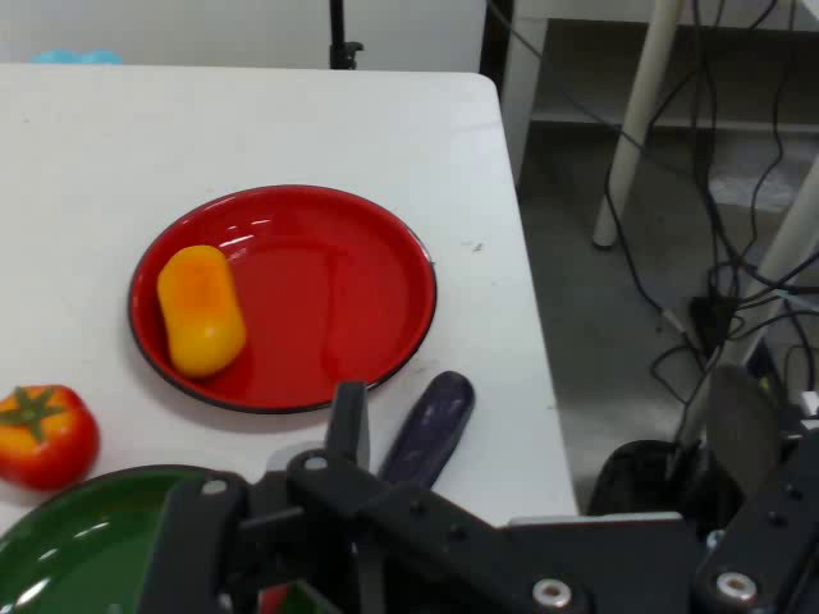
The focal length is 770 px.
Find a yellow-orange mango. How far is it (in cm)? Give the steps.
Pixel: (201, 311)
Endpoints: (163, 318), (238, 303)
Size in pixels = √((238 − 163)² + (318 − 303)²) = 76 px
Physical size ≈ 5.6 cm
Distance from the camera = focal length × physical size / size in pixels = 770 × 5.6 / 76 = 56.7 cm
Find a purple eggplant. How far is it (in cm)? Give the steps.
Pixel: (430, 427)
Endpoints: (407, 418), (455, 444)
Size in pixels = √((455 − 407)² + (444 − 418)²) = 55 px
Physical size ≈ 3.9 cm
Distance from the camera = focal length × physical size / size in pixels = 770 × 3.9 / 55 = 54.6 cm
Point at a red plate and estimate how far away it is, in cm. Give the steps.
Pixel: (334, 294)
Endpoints: (131, 299), (434, 299)
Size in pixels = 434 − 131 = 303 px
Physical size ≈ 23.4 cm
Distance from the camera = focal length × physical size / size in pixels = 770 × 23.4 / 303 = 59.5 cm
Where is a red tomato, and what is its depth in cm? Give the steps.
Pixel: (45, 435)
Endpoints: (49, 385), (49, 490)
Size in pixels = 490 − 385 = 105 px
Physical size ≈ 6.8 cm
Distance from the camera = focal length × physical size / size in pixels = 770 × 6.8 / 105 = 49.9 cm
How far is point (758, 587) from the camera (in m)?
0.095
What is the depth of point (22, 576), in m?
0.481
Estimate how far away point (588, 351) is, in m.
1.362
